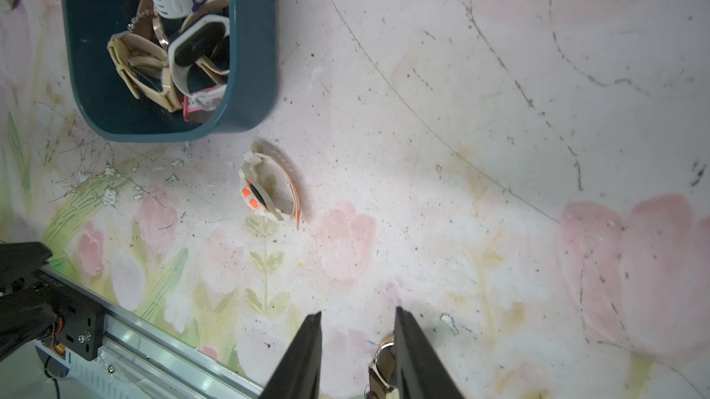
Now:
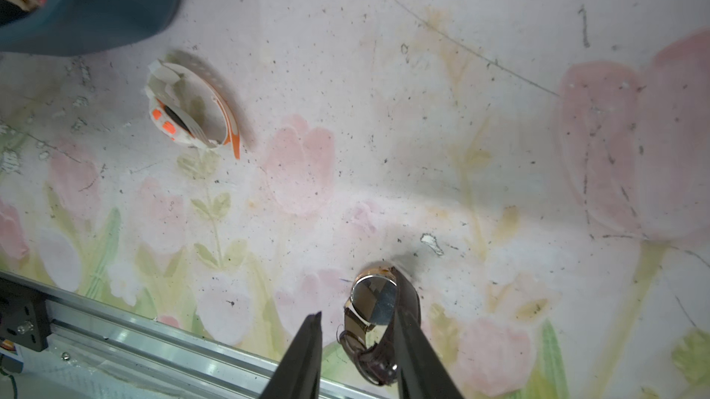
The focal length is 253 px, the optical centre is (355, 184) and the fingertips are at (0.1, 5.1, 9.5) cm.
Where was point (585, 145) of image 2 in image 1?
[580, 264]
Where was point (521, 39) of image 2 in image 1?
[530, 176]
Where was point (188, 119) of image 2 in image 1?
[263, 192]
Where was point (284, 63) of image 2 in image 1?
[344, 163]
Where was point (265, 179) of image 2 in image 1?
[315, 246]
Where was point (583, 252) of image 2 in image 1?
[580, 352]
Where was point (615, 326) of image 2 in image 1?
out of view
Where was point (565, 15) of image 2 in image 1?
[564, 165]
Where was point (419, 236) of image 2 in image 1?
[439, 315]
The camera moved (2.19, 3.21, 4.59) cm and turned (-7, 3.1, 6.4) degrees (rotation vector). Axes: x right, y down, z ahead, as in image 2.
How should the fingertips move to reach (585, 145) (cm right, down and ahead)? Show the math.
Match in image 1: (580, 264)
Lens distortion: small, but non-square pixels can throw off triangulation
Estimated depth: about 13.7 cm
Right of the camera = (x - centre x) * depth / focal length = (585 - 355) * 13.7 / 253 = 12.5 cm
Down from the camera = (y - centre y) * depth / focal length = (145 - 184) * 13.7 / 253 = -2.1 cm
Offset = (right, down, depth) - fingertips = (12.5, -2.1, 13.7) - (0.1, 5.1, 9.5) = (12.4, -7.2, 4.2) cm
Would closing now pinch that exact spot? no
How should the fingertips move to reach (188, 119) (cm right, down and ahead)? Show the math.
Match in image 1: (263, 192)
Lens distortion: small
Without the rotation = (263, 192) rotated by (7, -3.1, -6.4) degrees = (247, 172)
Disparity in x = 247 - 188 = 59 px
Pixels from centre = 247 - 355 = -108 px
Depth = (focal length * move right - pixels from centre * move ahead) / disparity = (253 * 2.19 - (-108) * 4.59) / 59 = (554.07 - (-495.72)) / 59 = 1049.79 / 59 = 17.8 cm
Right of the camera: about -11.8 cm
Down from the camera: about -4.3 cm
Offset = (right, down, depth) - fingertips = (-11.8, -4.3, 17.8) - (0.1, 5.1, 9.5) = (-11.9, -9.4, 8.3) cm
Would closing now pinch that exact spot? no
